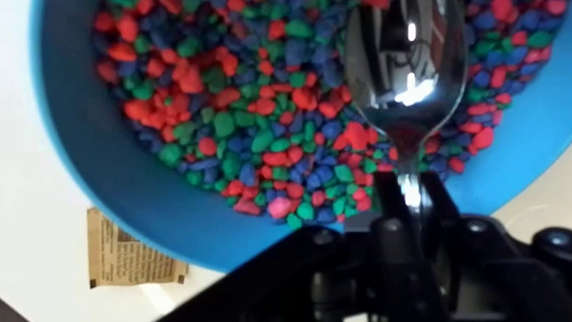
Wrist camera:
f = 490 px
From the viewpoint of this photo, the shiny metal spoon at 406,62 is 16 centimetres away.
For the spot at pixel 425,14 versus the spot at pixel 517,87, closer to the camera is the spot at pixel 425,14.
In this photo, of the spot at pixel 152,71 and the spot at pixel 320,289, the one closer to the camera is the spot at pixel 320,289.
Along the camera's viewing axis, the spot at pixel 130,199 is 16 centimetres out.
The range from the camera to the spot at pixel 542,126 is 18 centimetres.
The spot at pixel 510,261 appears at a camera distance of 10 centimetres.
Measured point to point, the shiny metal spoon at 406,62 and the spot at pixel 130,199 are 10 centimetres apart.
